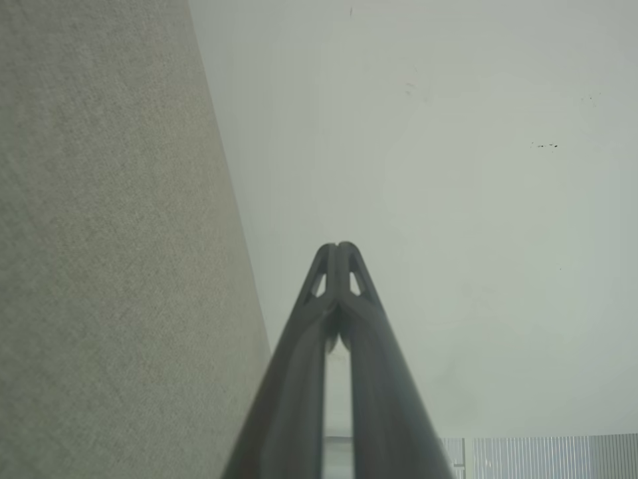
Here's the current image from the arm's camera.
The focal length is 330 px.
In this photo, of the spot at 576,326 and the spot at 561,48, the more distant one is the spot at 576,326.
A string stretched from the spot at 585,201 to the spot at 222,402 would measure 70 cm.
The segment joining the spot at 125,34 and the spot at 228,406 has a length of 35 cm.
With the spot at 228,406 set to zero depth, the spot at 585,201 sits at 21 cm.
Relative to the camera, the spot at 125,34 sits at a depth of 21 cm.
Taking depth into account, the spot at 576,326 and the spot at 561,48 are 68 cm apart.
